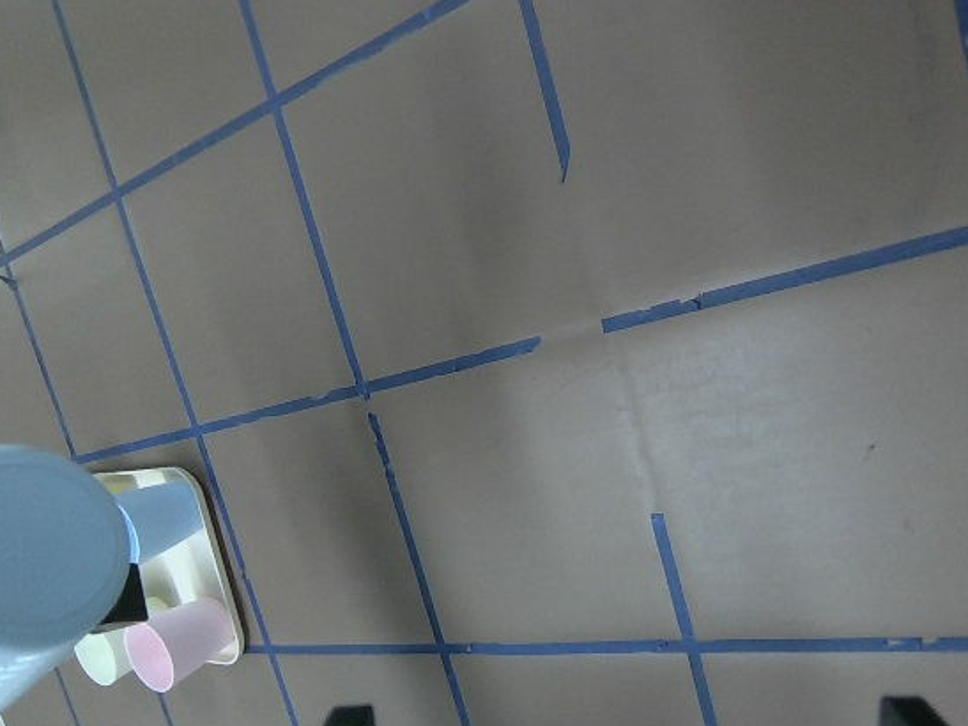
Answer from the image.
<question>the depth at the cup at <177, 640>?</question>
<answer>roughly 0.81m</answer>
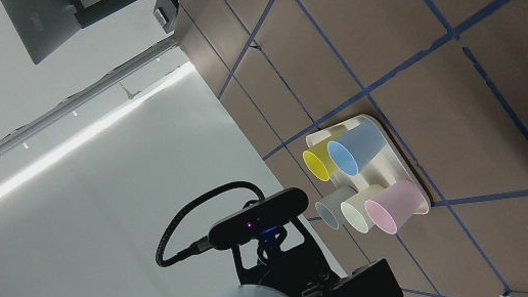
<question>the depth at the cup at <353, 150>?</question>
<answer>roughly 0.82m</answer>
